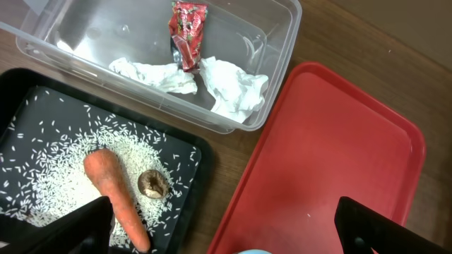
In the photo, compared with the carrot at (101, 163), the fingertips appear lower.
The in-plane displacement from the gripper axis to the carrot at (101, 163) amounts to 152mm to the left and 89mm down.
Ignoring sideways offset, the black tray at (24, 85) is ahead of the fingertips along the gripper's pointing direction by 216mm.
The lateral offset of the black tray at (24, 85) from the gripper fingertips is 261mm to the left.
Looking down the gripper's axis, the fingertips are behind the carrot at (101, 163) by 158mm.
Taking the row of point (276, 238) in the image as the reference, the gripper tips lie above it.
